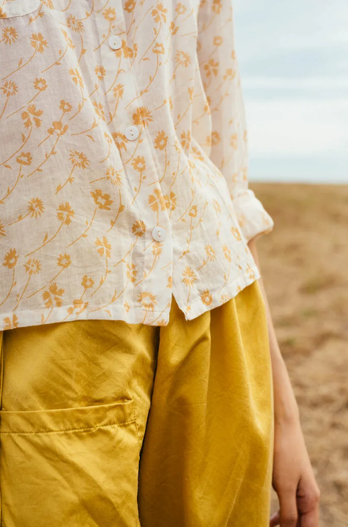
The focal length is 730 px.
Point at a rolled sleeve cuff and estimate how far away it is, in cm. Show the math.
Pixel: (252, 215)
Endpoints: (242, 193), (261, 235)
Size in the image = √((261 − 242)² + (235 − 193)²) = 46 px
Actual size ≈ 4.2 cm
Distance from the camera = focal length × actual size ÷ size in the image = 730 × 4.2 ÷ 46 = 66.7 cm
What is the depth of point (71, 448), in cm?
50.0
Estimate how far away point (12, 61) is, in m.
0.505
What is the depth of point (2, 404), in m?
0.501
